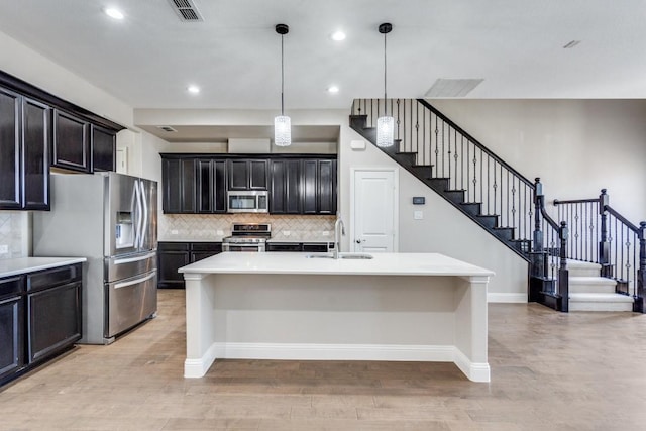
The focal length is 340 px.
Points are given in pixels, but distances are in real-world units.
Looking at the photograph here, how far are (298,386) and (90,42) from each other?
3.63m

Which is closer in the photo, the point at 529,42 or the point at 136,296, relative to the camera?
the point at 529,42

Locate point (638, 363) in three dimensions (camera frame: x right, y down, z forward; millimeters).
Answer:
(2759, 1298, 2994)

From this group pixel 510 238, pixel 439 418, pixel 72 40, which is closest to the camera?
pixel 439 418

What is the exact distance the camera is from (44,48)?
3400 millimetres

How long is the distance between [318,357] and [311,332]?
0.23 meters

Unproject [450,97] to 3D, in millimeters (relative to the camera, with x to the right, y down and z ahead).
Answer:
(1812, -1676, 4859)

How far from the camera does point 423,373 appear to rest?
2793 mm

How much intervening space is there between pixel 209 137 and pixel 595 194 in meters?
6.93

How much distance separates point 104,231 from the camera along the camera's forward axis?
11.3 feet

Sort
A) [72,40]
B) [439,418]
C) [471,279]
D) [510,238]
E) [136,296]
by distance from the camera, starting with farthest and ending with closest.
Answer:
[510,238] > [136,296] > [72,40] > [471,279] > [439,418]

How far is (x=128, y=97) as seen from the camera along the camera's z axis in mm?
4801

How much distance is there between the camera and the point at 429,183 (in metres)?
5.25

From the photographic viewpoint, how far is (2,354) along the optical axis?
2.52 m

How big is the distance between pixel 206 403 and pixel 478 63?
13.4 feet

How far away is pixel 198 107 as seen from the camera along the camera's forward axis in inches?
207

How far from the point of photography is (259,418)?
2182 millimetres

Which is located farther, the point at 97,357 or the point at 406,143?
the point at 406,143

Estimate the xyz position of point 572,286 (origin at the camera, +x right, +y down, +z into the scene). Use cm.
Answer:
(355, 100, 486)

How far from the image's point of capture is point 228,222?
6445 millimetres

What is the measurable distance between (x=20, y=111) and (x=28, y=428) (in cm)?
256

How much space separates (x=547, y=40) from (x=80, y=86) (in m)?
5.15

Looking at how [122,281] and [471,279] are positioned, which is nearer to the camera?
[471,279]
